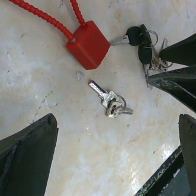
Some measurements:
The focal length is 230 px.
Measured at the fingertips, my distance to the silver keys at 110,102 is 9.5 centimeters.
